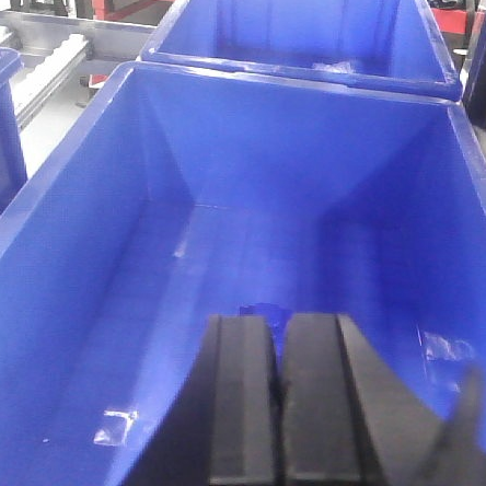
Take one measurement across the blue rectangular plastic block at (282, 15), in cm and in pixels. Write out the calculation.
Real size ≈ 35.6 cm
Edges: (175, 2), (441, 36)
Size in the image = √((441 - 175)² + (36 - 2)²) = 268 px
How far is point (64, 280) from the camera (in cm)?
42.7
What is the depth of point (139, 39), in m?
1.062
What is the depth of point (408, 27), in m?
0.846
